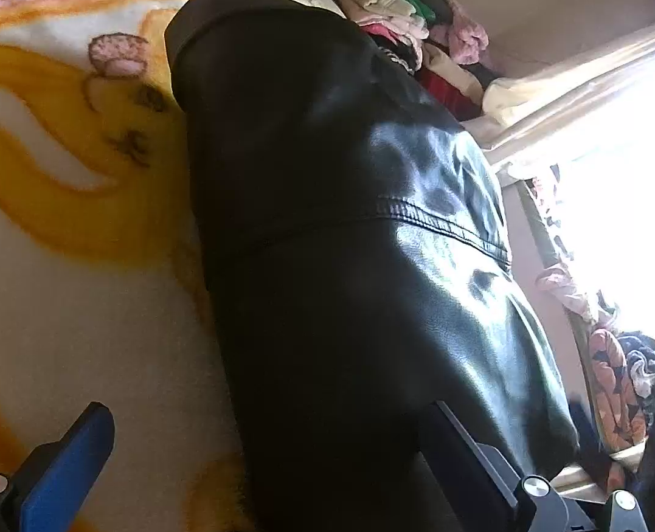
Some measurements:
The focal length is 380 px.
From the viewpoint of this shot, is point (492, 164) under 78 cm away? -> Nope
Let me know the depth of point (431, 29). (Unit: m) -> 1.422 m
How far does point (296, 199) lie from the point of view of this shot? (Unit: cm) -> 13.4 cm
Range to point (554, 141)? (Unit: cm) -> 156.8 cm
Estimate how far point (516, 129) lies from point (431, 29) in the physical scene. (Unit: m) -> 0.607 m
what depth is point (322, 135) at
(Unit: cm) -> 14.3 cm
